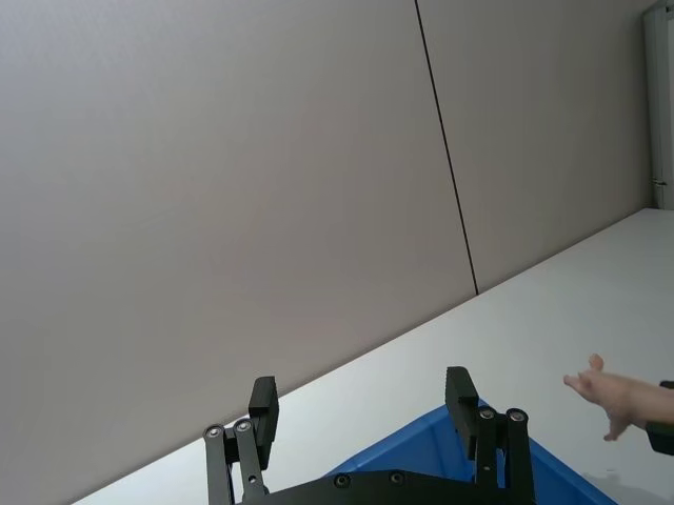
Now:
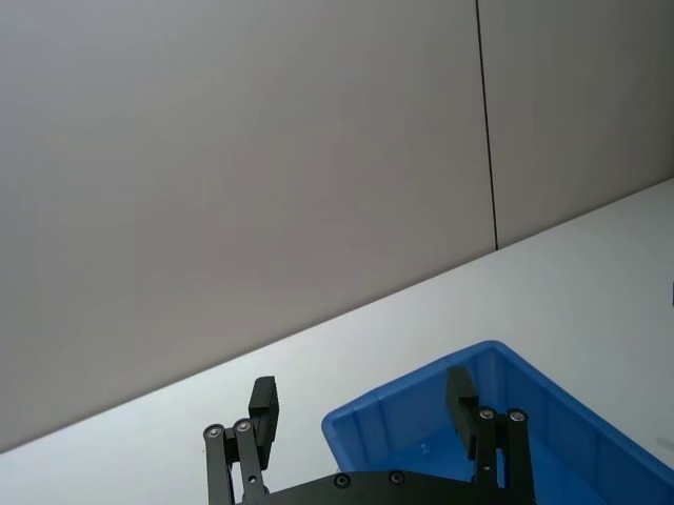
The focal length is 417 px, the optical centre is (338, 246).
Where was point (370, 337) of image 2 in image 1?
[357, 395]
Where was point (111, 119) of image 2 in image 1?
[89, 204]
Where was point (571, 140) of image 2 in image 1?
[537, 183]
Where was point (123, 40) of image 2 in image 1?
[99, 131]
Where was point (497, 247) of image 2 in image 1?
[477, 292]
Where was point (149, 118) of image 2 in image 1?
[126, 200]
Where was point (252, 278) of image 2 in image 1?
[236, 344]
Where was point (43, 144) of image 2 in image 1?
[24, 233]
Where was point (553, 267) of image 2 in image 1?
[533, 309]
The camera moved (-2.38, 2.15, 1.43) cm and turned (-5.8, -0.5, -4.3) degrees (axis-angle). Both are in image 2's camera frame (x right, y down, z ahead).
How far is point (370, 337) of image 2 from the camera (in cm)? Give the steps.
In image 1: (357, 395)
Lens distortion: small
Without the rotation = (357, 395) rotated by (5.8, 0.5, 4.3) degrees = (351, 350)
Parallax in x = 351 - 370 = -19 px
Pixels from centre = 351 - 338 = 13 px
Depth = (focal length * move right - pixels from centre * move ahead) / parallax = (417 * (-2.38) - 13 * 1.43) / (-19) = (-992.46 - 18.59) / (-19) = -1011.05 / (-19) = 53.2 cm
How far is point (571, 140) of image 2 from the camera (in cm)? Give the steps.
In image 1: (537, 183)
Lens distortion: small
Without the rotation = (537, 183) rotated by (5.8, 0.5, 4.3) degrees = (551, 154)
Parallax in x = 551 - 571 = -20 px
Pixels from centre = 551 - 338 = 213 px
Depth = (focal length * move right - pixels from centre * move ahead) / parallax = (417 * (-2.38) - 213 * 1.43) / (-20) = (-992.46 - 304.59) / (-20) = -1297.05 / (-20) = 64.9 cm
